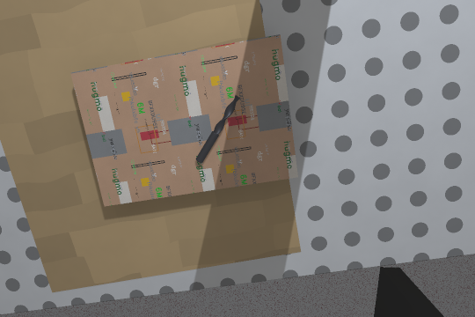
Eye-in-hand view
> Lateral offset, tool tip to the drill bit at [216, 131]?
The arm's lateral step to align the jaws with the drill bit at [216, 131] is 0.6 in to the right.
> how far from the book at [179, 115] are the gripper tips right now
Right now, the book at [179, 115] is 11.5 in from the gripper tips.
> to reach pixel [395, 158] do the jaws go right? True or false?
true
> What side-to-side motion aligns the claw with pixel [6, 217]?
The side-to-side move that centers the gripper on pixel [6, 217] is 9.2 in to the left.
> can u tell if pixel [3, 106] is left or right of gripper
To center on pixel [3, 106], the arm must translate left.
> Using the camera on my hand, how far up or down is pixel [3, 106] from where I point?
Aligning the fingers with pixel [3, 106], as seen in the wrist camera, takes a vertical move of 0.5 in up.
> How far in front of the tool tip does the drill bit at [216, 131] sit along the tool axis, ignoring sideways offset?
Measured along the approach axis, the fingertips are short of the drill bit at [216, 131] by 11.1 in.
